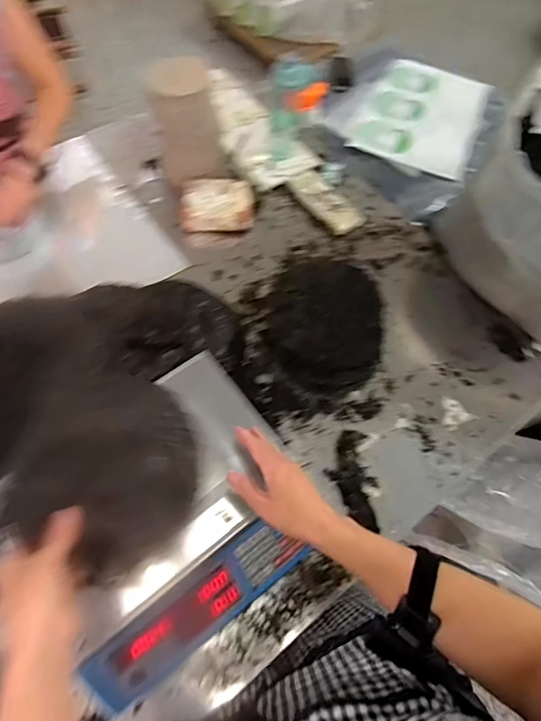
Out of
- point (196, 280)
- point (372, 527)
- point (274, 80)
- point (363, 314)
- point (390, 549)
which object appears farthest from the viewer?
point (274, 80)

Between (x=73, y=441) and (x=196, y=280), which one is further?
(x=196, y=280)

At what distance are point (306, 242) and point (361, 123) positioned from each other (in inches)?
26.08

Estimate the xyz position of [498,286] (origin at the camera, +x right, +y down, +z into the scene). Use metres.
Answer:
(0.459, -0.151, 0.926)

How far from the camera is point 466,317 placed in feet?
3.290

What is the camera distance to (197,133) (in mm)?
1005

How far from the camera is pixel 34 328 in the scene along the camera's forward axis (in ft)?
2.060

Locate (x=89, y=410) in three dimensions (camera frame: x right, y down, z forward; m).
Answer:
(-0.203, 0.056, 0.495)

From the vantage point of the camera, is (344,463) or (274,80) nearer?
(344,463)

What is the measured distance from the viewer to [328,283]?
84.3cm

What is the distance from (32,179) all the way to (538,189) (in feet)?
3.207

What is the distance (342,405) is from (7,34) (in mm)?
990

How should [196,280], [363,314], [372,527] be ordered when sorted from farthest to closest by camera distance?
[196,280]
[363,314]
[372,527]

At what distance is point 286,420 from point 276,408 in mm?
31

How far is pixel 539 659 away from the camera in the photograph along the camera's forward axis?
0.376 meters

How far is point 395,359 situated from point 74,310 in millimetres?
599

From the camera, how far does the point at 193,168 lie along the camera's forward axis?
1.092m

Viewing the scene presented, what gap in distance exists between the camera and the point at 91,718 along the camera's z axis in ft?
1.979

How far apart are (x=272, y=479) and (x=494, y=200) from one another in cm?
65.2

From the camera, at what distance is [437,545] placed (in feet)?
3.744

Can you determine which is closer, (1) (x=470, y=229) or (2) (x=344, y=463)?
(2) (x=344, y=463)

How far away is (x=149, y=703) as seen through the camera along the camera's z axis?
2.070 ft

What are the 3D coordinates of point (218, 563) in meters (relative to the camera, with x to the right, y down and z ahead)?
(-0.066, 0.257, 0.575)
